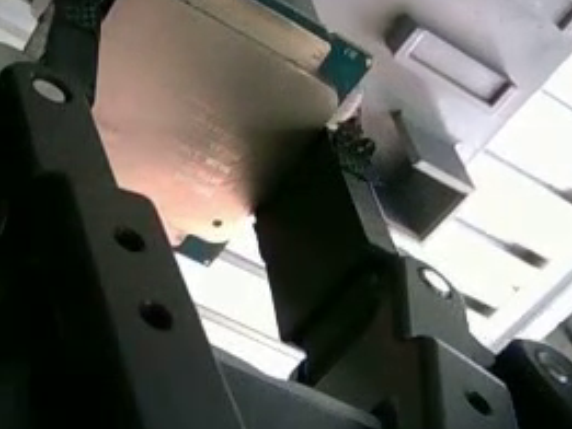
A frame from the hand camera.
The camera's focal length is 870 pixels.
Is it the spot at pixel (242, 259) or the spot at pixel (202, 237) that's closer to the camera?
The spot at pixel (202, 237)
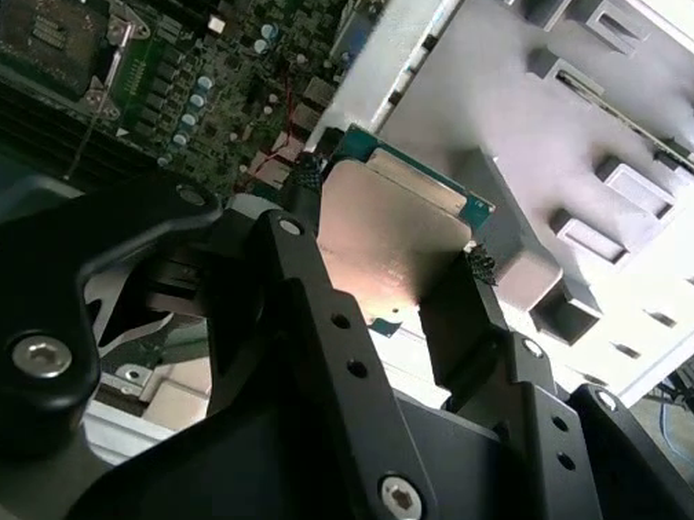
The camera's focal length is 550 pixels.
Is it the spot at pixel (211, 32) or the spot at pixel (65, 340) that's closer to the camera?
The spot at pixel (65, 340)
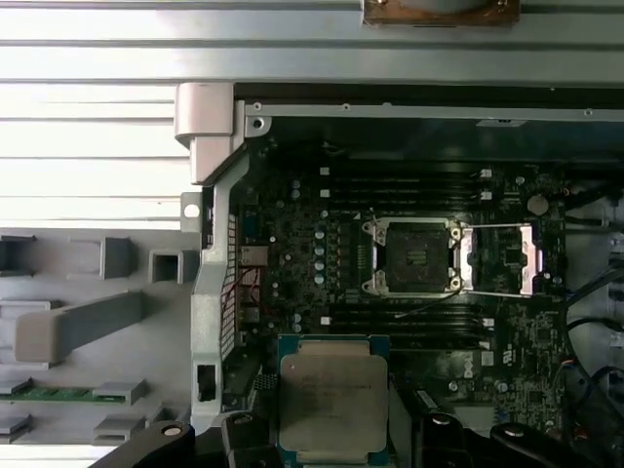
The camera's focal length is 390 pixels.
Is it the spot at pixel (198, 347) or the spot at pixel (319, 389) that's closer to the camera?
The spot at pixel (319, 389)
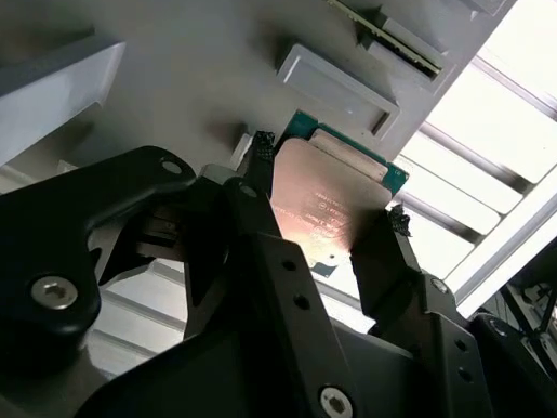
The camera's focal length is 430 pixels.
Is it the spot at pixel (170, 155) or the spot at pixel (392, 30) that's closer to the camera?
The spot at pixel (170, 155)
